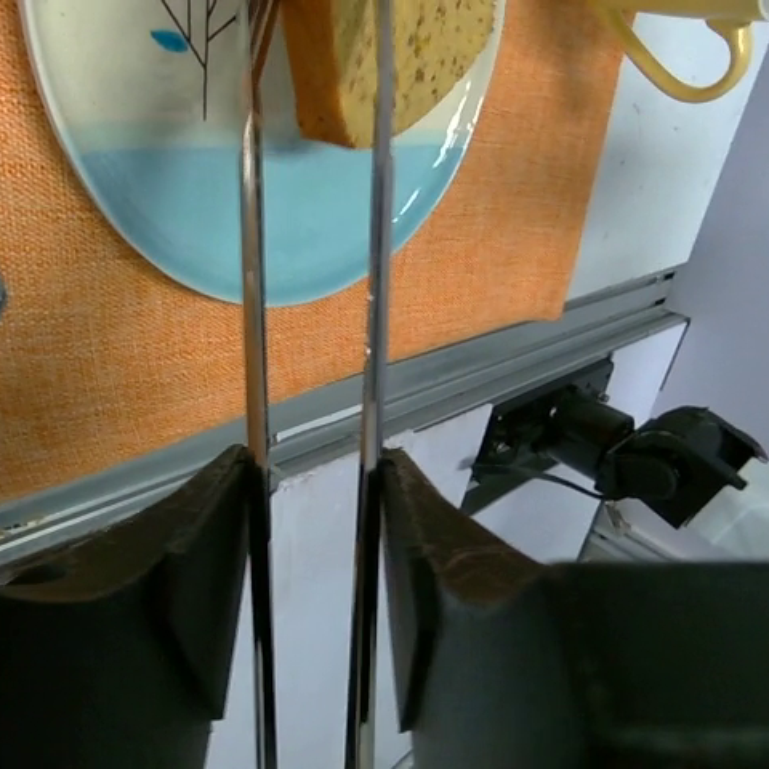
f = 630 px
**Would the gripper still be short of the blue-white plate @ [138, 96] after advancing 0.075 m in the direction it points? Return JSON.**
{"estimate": true}

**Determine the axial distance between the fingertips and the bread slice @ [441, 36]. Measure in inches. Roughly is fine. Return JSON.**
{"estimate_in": 7}

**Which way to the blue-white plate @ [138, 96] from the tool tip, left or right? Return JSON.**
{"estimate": "left"}

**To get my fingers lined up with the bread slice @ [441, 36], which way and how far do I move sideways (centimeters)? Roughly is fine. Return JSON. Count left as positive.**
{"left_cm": -4}

